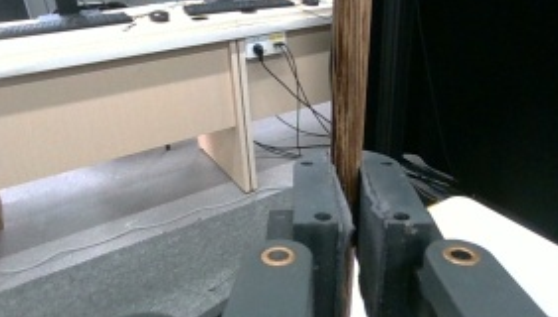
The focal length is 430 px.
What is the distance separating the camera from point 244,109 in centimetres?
174.1

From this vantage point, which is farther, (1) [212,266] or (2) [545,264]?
(1) [212,266]

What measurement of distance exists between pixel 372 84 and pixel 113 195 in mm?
1237

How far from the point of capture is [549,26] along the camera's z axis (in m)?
1.082

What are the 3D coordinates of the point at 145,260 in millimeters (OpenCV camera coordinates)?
(-473, 364, 1563)

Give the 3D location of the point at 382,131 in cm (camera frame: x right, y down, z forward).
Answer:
(40.2, -10.3, 163.2)

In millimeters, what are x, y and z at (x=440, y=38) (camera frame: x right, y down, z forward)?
(537, -398, 1391)

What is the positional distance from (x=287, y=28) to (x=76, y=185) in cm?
124.1

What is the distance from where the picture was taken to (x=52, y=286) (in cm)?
147.6

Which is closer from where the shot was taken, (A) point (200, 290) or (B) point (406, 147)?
(A) point (200, 290)

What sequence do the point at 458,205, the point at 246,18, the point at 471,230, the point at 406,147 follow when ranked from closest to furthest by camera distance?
the point at 471,230
the point at 458,205
the point at 246,18
the point at 406,147

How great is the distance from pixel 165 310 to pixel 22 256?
2.177ft

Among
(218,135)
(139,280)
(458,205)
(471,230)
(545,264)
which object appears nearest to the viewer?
(545,264)

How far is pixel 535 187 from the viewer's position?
1265 millimetres

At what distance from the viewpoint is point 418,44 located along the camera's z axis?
148.5 cm

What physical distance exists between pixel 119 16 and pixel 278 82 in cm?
63.6

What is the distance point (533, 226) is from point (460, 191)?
0.302 m

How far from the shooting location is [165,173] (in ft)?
6.972

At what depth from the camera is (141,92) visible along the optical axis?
4.944ft

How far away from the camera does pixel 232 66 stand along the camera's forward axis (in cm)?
163.6

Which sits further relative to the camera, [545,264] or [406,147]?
[406,147]

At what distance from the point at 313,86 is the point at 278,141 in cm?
56.6

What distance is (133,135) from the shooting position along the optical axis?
1566mm
